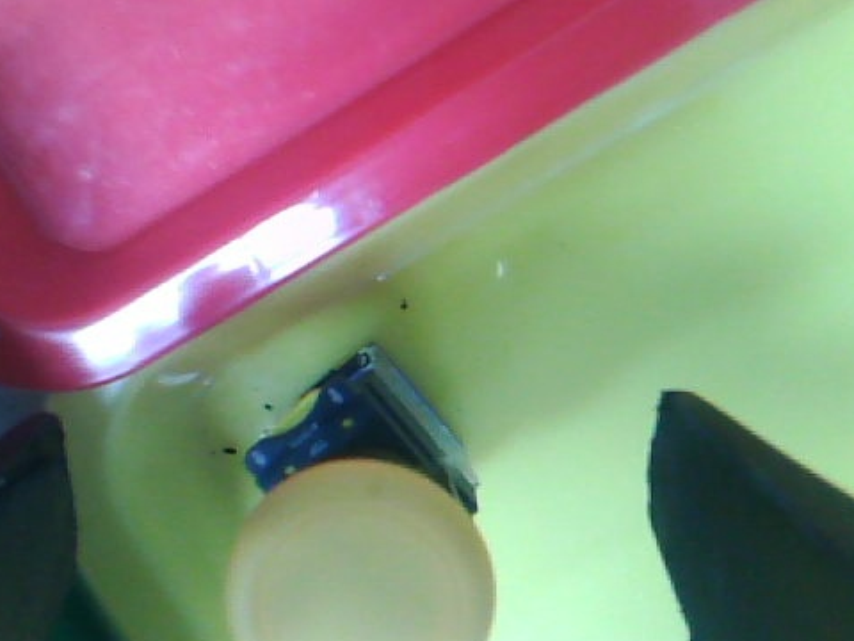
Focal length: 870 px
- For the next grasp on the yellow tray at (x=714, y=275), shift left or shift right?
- Right.
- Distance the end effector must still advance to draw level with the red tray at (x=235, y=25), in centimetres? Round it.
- 9 cm.
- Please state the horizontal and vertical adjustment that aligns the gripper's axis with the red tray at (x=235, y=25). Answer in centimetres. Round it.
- Left by 3 cm, then up by 5 cm.
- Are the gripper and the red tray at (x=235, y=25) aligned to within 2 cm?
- No.
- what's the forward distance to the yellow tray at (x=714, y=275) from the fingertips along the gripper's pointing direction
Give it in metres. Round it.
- 0.07 m.
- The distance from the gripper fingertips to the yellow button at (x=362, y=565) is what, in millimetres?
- 14 mm.
